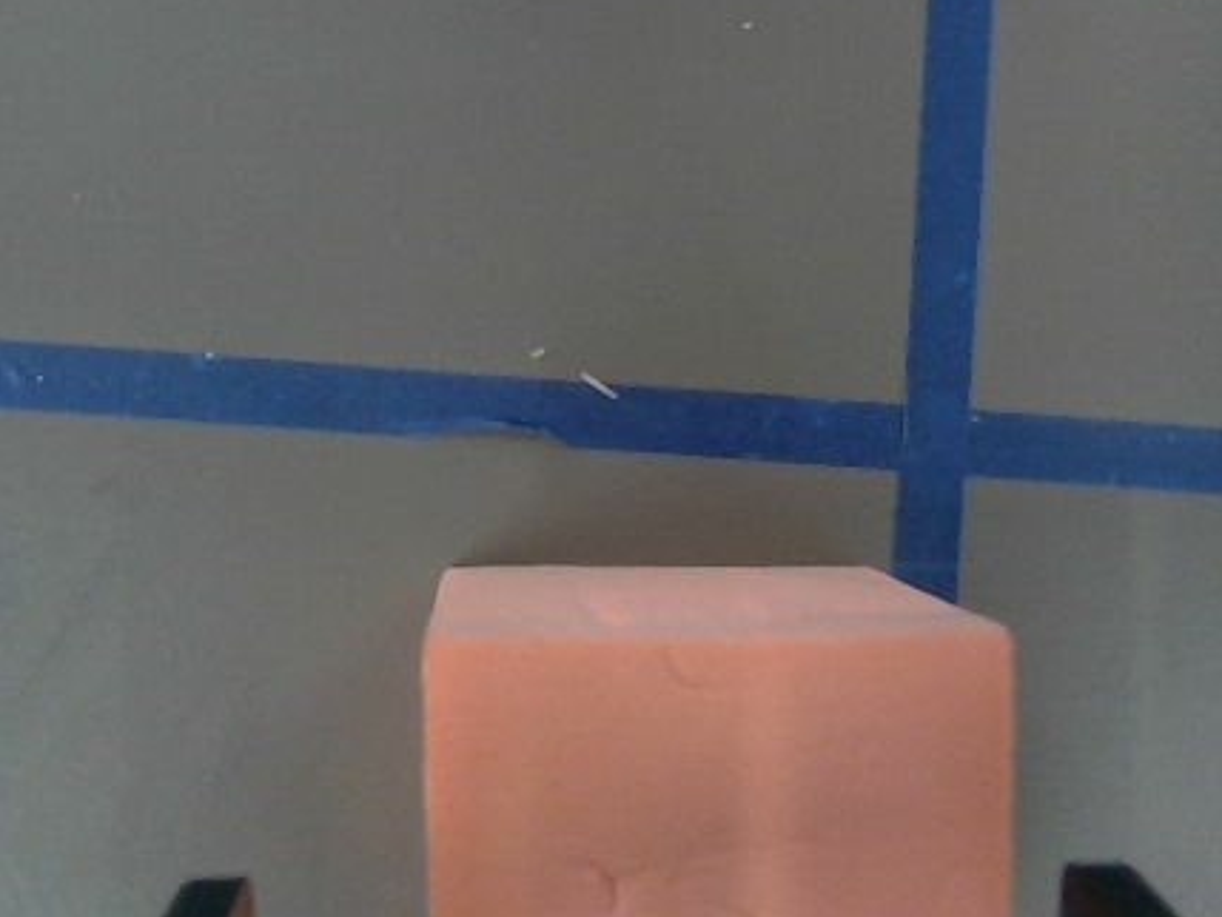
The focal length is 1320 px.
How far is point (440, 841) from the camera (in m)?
0.133
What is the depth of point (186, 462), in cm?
19.1
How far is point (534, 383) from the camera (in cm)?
19.2
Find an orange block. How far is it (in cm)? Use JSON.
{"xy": [719, 790], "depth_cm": 13.3}
